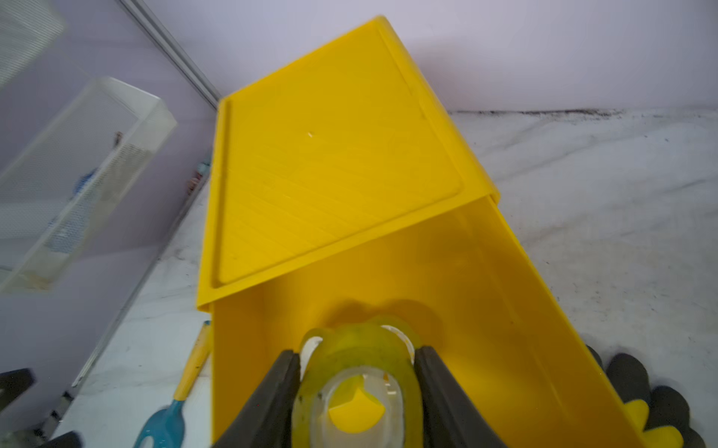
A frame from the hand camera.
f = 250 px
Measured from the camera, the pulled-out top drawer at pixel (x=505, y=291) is 16.5 cm away.
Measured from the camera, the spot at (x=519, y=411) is 14.3 cm away.
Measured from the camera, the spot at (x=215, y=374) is 14.5 cm away.
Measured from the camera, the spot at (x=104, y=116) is 45.7 cm away.
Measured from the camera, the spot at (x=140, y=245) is 57.0 cm away.
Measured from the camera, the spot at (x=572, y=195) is 32.5 cm away.
